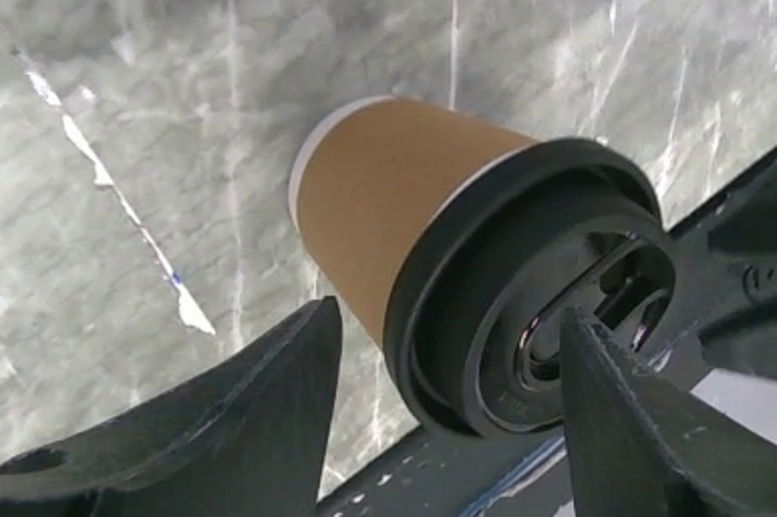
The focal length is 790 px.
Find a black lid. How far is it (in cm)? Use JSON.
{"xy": [554, 232], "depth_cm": 17.8}
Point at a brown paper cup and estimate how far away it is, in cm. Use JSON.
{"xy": [381, 167], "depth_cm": 21.5}
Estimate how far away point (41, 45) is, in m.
0.20
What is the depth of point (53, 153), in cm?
21.0
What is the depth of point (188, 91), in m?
0.23
